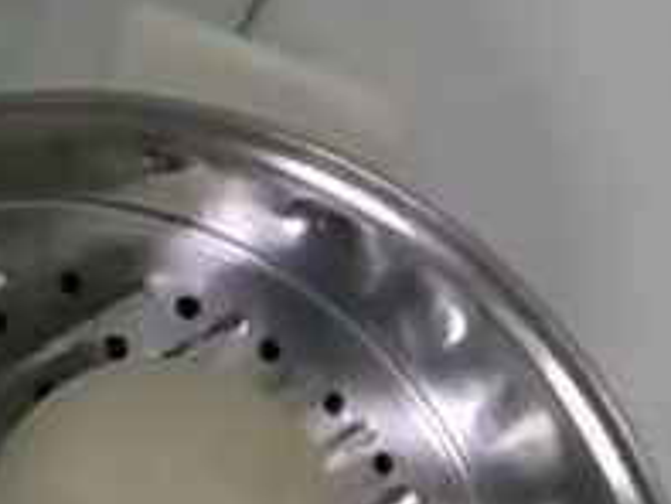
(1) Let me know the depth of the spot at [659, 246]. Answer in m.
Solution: 0.574
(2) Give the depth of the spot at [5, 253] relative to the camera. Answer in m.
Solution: 0.280
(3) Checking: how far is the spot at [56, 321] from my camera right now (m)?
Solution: 0.288
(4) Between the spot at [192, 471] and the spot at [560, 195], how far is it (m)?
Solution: 0.365
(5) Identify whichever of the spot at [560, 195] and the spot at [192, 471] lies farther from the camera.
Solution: spot at [560, 195]
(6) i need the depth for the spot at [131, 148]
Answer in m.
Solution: 0.257
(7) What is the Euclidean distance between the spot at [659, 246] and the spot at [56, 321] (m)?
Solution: 0.363
